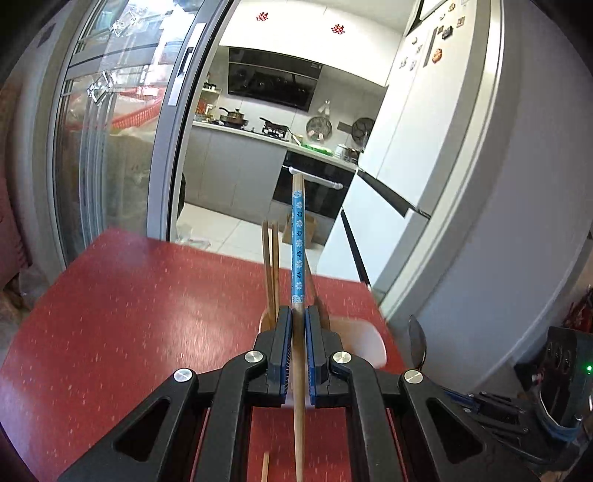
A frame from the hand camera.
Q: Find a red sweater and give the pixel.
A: not in this picture
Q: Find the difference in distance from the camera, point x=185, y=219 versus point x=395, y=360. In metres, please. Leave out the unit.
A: 1.344
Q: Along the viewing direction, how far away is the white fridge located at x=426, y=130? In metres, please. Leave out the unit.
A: 0.557
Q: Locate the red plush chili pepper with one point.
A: red plush chili pepper not visible
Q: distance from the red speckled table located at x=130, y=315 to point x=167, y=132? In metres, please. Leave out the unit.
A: 0.399
